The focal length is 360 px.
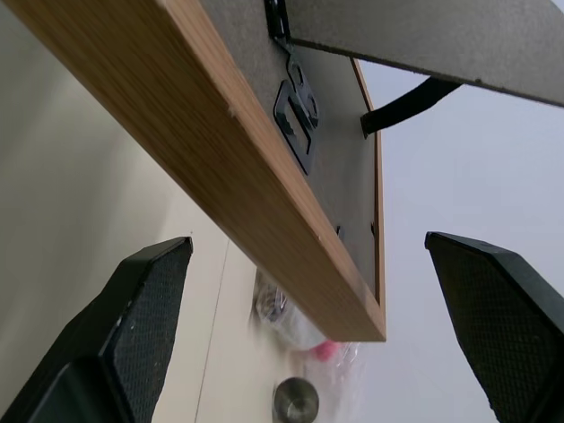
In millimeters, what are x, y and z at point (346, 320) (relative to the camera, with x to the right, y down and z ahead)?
(22, 38, 122)

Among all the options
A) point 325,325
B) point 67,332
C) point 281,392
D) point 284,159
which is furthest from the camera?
point 281,392

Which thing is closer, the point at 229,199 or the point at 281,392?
the point at 229,199

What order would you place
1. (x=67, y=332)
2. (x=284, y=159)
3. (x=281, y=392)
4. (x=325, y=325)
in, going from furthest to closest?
(x=281, y=392) > (x=325, y=325) > (x=284, y=159) > (x=67, y=332)

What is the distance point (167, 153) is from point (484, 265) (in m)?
0.07

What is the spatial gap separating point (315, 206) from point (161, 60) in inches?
2.07

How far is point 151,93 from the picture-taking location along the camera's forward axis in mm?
67

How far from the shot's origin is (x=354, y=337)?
0.430 feet

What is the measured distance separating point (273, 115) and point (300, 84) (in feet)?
0.09

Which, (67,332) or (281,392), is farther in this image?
(281,392)

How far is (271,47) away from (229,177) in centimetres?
4.3

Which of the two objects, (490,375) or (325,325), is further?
(325,325)

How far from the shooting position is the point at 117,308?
0.204ft

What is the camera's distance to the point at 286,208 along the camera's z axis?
0.278 ft

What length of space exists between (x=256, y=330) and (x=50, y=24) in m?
0.40

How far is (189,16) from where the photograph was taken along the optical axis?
62mm

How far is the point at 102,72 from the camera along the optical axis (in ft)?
0.21

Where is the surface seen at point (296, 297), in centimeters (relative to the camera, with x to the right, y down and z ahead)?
(0.5, 2.8, 11.3)

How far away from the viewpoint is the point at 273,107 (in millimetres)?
89

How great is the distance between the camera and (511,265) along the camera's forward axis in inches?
2.86

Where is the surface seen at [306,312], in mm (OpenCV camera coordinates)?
(8, 34, 120)

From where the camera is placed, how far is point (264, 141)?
0.252 feet

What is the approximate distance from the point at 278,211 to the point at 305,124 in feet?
0.11
